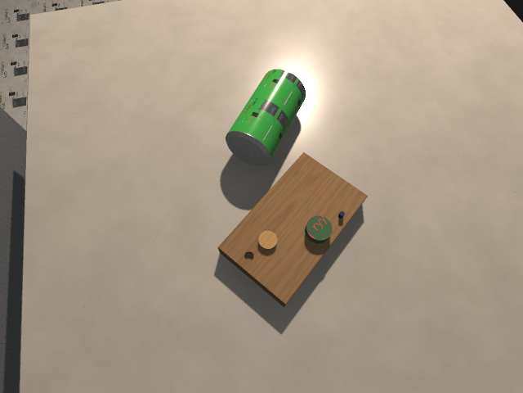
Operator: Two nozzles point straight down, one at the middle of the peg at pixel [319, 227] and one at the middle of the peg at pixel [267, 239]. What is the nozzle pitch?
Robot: 0.060 meters
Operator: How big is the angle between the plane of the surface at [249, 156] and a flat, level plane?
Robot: 90°
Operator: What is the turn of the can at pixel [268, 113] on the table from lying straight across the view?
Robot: 64°
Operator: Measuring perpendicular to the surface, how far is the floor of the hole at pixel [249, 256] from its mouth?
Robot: 0.006 meters
